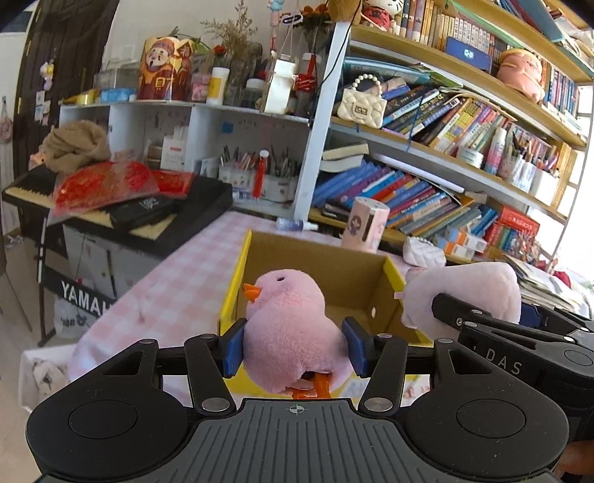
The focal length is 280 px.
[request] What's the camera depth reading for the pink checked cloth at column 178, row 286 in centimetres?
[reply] 44.4 cm
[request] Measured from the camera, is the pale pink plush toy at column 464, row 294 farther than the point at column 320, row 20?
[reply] no
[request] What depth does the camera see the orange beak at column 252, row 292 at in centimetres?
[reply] 14.6 cm
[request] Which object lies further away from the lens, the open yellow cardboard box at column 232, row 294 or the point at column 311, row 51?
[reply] the point at column 311, row 51
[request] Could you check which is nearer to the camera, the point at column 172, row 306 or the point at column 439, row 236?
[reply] the point at column 172, row 306
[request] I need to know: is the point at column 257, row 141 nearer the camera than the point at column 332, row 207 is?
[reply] no
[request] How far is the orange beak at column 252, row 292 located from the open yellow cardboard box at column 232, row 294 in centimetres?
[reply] 14.5 cm
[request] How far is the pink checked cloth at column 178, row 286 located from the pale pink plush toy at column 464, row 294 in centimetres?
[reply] 42.5 cm
